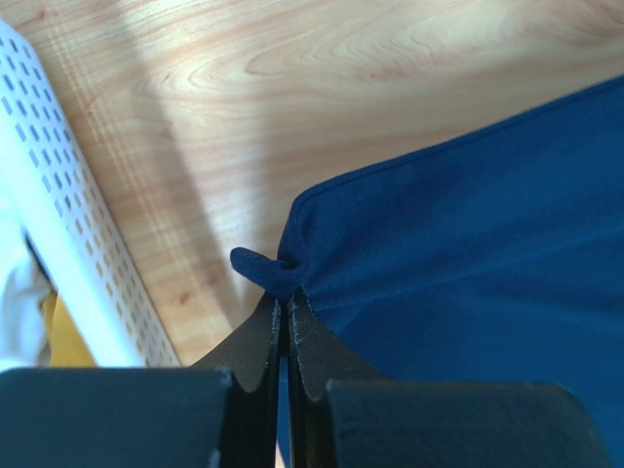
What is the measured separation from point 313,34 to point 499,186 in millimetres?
125

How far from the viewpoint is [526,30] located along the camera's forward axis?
0.714 feet

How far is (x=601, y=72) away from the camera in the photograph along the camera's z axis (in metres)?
0.224

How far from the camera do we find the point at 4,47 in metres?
0.170

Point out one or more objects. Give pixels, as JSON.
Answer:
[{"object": "white perforated basket", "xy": [51, 186]}]

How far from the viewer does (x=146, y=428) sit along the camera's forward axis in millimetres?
30

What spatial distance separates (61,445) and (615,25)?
279 mm

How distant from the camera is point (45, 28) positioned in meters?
0.214

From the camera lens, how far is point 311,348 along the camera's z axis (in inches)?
3.44

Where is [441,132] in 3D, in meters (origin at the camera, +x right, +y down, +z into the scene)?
(0.069, -0.054, 0.232)

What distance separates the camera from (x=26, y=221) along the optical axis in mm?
134

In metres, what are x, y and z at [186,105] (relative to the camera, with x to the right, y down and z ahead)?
(-0.069, -0.070, 0.226)

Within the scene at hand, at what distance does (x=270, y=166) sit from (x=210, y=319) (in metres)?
0.104

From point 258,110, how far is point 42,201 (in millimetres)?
123

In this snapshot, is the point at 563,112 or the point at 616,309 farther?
the point at 616,309

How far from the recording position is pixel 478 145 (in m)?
0.224

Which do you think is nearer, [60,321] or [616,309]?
[60,321]
